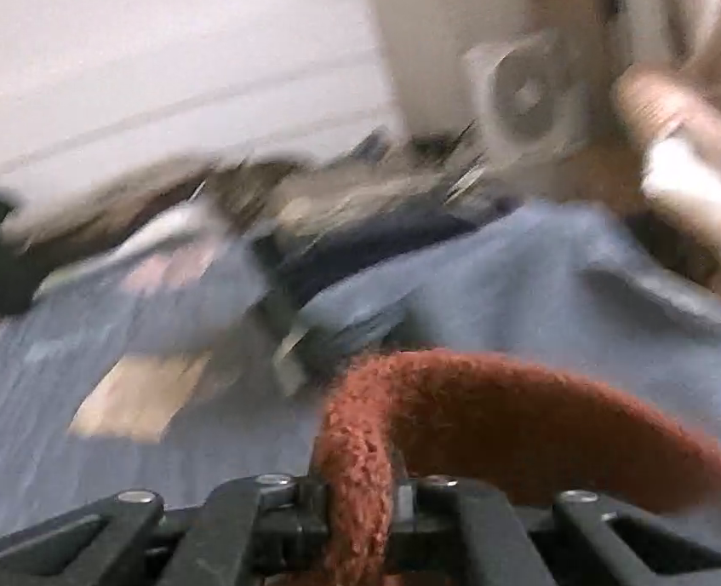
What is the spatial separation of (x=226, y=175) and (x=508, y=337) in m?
1.154

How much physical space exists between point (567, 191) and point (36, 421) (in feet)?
4.200

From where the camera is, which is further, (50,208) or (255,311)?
(50,208)

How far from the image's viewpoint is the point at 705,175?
3.266 ft

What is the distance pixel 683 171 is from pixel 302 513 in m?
1.084

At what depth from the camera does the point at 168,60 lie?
1.595 meters

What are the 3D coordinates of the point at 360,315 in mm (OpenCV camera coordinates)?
(0, 22, 633)

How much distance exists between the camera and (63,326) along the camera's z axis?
1.144 metres

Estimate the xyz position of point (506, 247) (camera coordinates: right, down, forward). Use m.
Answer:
(0.108, -0.034, 0.462)

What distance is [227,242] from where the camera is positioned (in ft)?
4.518

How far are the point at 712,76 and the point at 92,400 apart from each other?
1.369 m

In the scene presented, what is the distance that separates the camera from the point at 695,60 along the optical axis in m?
1.156

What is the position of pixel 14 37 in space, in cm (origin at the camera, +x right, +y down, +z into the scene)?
(-97.8, -72.8, 150.2)

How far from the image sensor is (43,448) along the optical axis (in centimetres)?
76.2

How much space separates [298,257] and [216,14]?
124.7cm

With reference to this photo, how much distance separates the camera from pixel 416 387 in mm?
143

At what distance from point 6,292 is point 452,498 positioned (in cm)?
140.3

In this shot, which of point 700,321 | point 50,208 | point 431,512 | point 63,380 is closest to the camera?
point 431,512

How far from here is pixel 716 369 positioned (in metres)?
0.342

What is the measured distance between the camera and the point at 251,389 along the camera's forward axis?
78.1 centimetres

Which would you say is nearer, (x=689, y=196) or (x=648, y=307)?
(x=648, y=307)

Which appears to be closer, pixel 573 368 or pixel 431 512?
pixel 431 512

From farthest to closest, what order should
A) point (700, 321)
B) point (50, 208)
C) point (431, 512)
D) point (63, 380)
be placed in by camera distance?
point (50, 208) → point (63, 380) → point (700, 321) → point (431, 512)
